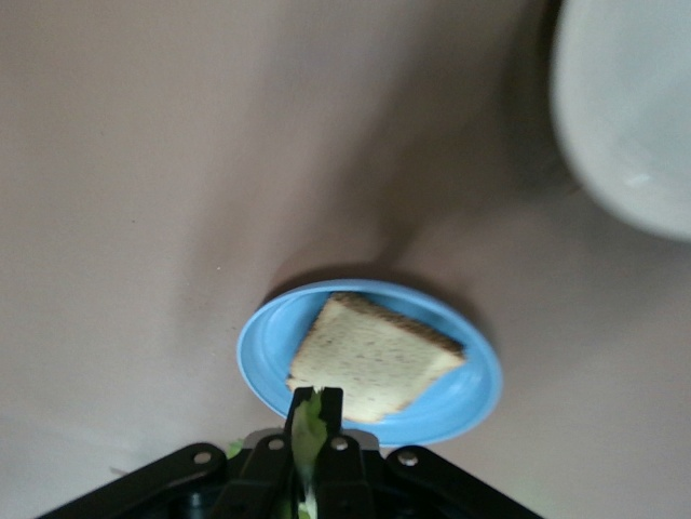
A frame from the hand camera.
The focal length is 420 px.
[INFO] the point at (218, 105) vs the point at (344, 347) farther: The point at (344, 347)
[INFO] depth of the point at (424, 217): 25.0 cm
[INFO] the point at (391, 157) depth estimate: 23.0 cm
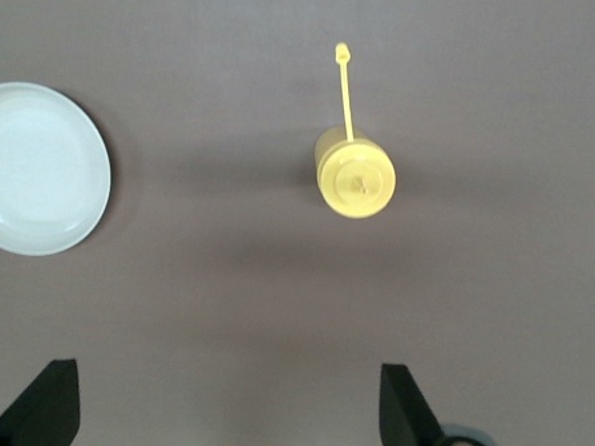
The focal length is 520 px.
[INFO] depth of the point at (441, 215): 59.8 cm
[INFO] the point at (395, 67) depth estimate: 55.3 cm
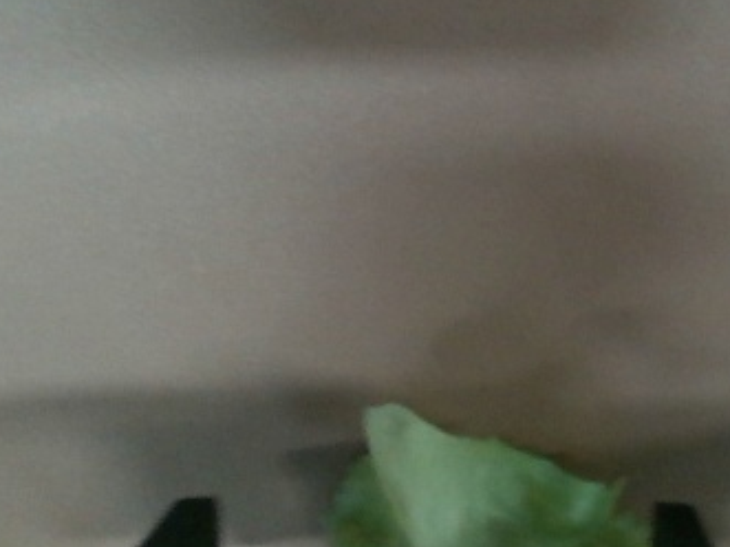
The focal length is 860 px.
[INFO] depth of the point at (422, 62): 13.1 cm
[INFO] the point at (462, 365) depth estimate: 15.3 cm
